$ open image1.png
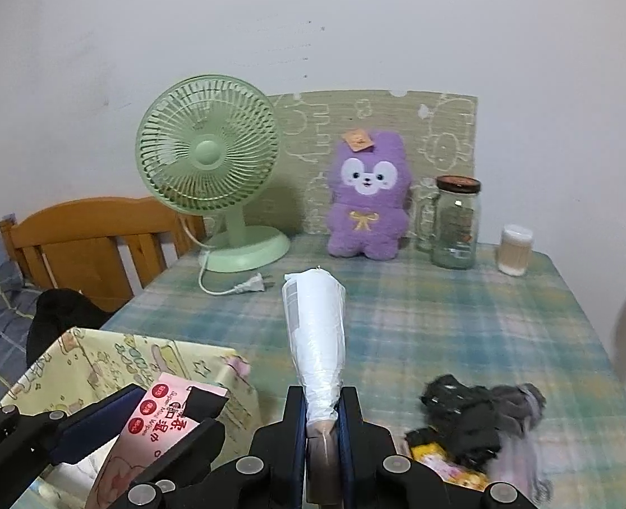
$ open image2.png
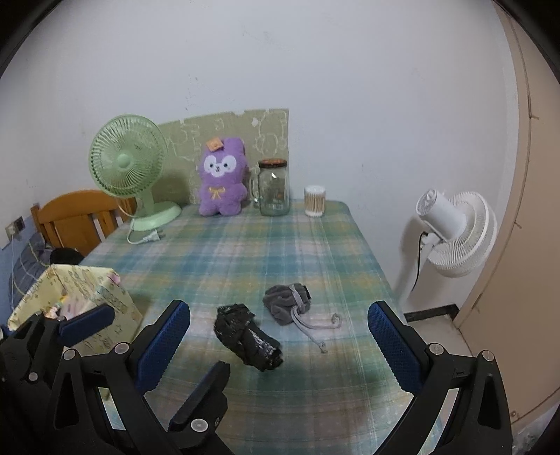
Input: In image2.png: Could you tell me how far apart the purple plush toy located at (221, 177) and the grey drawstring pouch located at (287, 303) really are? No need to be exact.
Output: 393 millimetres
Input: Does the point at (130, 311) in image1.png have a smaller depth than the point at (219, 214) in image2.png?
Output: Yes
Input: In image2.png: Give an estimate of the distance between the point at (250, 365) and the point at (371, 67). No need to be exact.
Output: 747 millimetres
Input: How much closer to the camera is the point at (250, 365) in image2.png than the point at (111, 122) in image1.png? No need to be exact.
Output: 471 millimetres
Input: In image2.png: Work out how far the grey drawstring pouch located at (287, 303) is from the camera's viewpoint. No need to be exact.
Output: 267 millimetres
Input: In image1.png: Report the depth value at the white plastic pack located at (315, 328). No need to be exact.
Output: 116 millimetres
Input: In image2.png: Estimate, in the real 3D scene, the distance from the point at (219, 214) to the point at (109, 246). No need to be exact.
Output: 336 millimetres
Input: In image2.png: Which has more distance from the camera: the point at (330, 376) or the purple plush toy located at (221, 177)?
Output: The purple plush toy located at (221, 177)
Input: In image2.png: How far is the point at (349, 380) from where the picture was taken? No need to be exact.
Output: 194 millimetres
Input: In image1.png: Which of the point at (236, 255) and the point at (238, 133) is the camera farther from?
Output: The point at (236, 255)
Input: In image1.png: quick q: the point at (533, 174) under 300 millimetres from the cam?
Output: No
